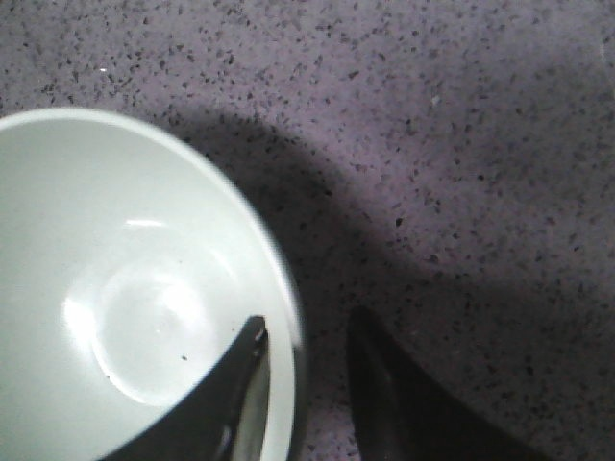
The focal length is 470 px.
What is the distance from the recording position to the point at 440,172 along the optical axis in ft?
0.517

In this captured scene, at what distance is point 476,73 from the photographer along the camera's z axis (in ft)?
0.513

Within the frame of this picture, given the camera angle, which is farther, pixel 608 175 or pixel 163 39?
pixel 163 39

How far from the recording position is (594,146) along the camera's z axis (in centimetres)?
14.9

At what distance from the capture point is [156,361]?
0.169 metres

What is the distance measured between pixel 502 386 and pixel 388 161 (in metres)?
0.081

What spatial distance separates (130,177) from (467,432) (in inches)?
4.65

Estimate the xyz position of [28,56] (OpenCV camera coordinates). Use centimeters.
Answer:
(-11.1, -6.5, 19.1)

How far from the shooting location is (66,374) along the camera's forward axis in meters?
0.166

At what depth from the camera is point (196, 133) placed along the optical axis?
176mm

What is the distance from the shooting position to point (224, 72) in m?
0.174

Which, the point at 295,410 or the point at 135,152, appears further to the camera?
the point at 135,152

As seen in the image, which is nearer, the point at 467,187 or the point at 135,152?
the point at 135,152

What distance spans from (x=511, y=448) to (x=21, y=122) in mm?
130

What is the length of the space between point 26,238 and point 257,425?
0.351 feet

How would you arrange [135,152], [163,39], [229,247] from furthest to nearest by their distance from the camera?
[163,39] → [229,247] → [135,152]

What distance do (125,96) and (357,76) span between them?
0.089 m

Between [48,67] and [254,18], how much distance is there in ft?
0.281

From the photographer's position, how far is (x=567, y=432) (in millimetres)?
147

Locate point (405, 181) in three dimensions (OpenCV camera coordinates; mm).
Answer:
(34, -13, 160)

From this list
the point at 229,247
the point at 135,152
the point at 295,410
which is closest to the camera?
the point at 295,410

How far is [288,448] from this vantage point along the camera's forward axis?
0.350 ft

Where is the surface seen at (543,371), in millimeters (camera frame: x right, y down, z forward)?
(74, 47, 149)
